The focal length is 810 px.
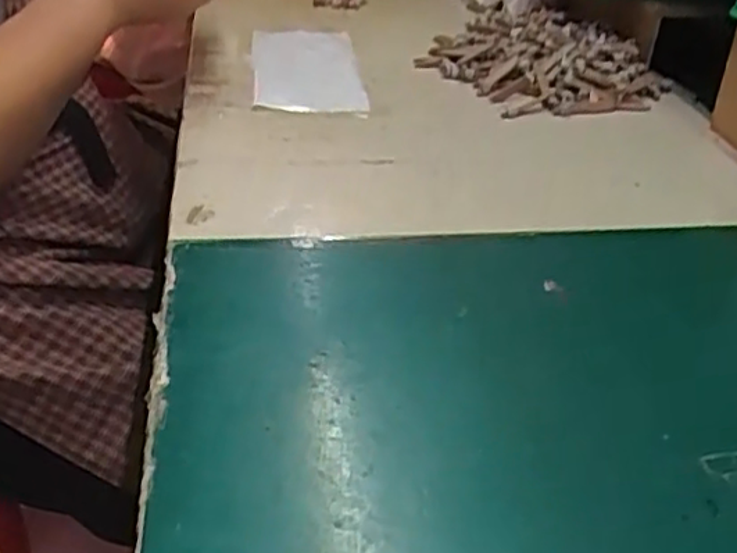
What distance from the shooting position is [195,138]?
663 mm

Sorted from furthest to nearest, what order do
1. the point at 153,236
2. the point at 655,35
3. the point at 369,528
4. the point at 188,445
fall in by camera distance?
the point at 153,236, the point at 655,35, the point at 188,445, the point at 369,528

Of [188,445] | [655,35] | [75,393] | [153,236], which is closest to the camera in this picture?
[188,445]

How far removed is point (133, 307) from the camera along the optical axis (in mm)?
744

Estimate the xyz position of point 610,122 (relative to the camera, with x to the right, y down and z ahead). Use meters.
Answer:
(0.221, -0.140, 0.742)

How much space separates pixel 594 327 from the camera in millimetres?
429

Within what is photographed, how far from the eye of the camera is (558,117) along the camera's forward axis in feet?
2.381

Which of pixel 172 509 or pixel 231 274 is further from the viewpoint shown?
pixel 231 274

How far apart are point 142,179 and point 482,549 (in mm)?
742

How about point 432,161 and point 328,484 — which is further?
point 432,161

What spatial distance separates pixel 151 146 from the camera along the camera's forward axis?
3.484 feet

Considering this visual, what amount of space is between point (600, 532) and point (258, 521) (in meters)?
0.130

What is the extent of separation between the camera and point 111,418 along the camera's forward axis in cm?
63.8

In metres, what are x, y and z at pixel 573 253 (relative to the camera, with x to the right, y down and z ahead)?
(0.128, -0.014, 0.505)

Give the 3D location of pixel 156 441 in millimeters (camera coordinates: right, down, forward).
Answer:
(-90, 70, 344)

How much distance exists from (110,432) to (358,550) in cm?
39.7

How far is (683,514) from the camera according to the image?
1.052ft

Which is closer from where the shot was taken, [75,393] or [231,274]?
[231,274]

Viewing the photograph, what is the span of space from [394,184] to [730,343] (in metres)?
0.309

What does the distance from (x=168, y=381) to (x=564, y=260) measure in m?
0.247

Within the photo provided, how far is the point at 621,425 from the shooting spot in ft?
1.178

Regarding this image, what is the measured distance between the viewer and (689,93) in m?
0.740

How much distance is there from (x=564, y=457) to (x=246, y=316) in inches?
7.30
